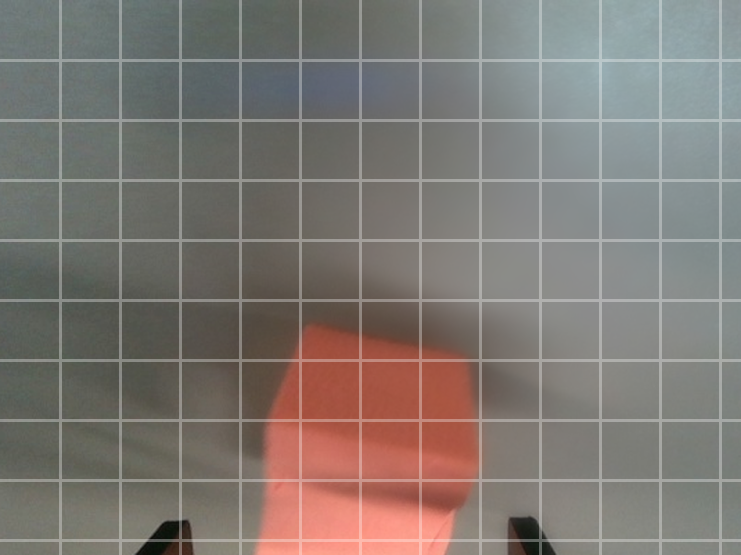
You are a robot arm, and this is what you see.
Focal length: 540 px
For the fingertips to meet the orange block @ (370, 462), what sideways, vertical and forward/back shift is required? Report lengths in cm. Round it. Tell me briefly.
Roughly 1cm to the right, 3cm up and 1cm back.
